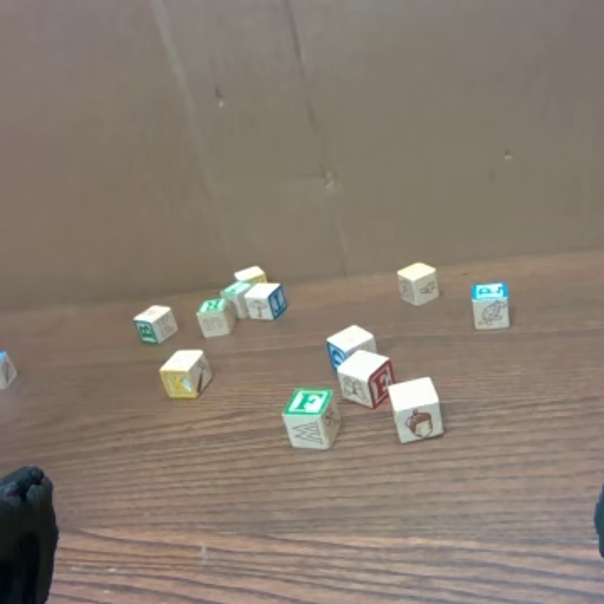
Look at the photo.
**In which lateral direction, left or right, does the blue-faced cube at [487, 292] sit relative to the gripper?**
Right.

**How far ahead of the fingertips, along the approach axis, is the blue-faced cube at [487, 292]?**
36.8 centimetres.

